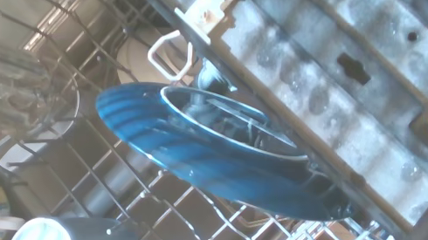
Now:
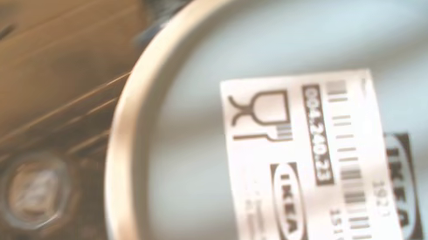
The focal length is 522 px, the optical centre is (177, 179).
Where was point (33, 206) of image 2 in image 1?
out of view
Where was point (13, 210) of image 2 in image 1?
out of view
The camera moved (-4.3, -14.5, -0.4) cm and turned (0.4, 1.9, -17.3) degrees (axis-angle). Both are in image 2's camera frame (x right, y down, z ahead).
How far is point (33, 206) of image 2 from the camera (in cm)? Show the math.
In image 1: out of view, so can't triangulate
Depth by eye ≈ 40.5 cm
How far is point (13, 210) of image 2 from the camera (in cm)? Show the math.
In image 1: out of view, so can't triangulate
Depth by eye ≈ 41.0 cm
